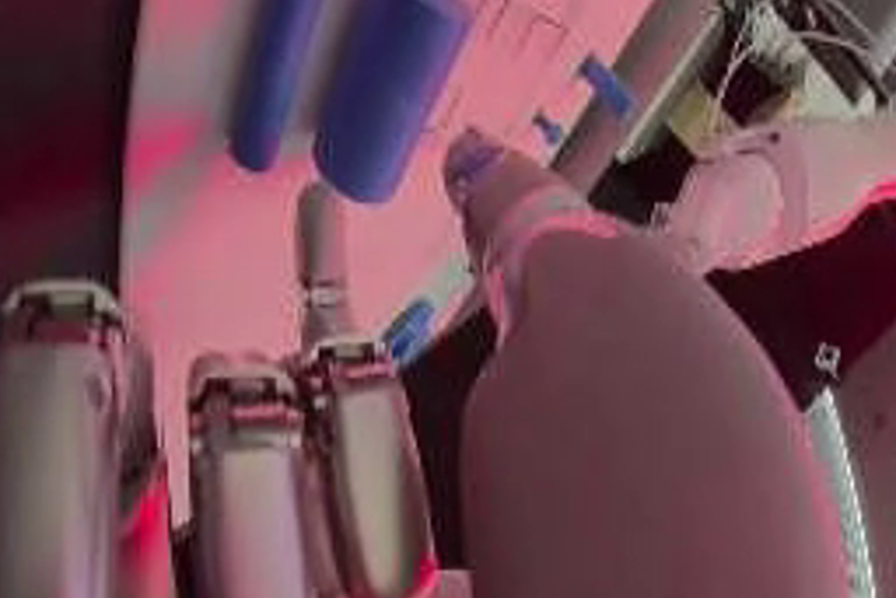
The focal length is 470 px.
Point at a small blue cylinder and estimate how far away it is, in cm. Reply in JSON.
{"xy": [411, 26], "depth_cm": 11.8}
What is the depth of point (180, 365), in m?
0.182
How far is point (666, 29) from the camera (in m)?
0.453
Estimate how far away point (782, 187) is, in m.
0.393
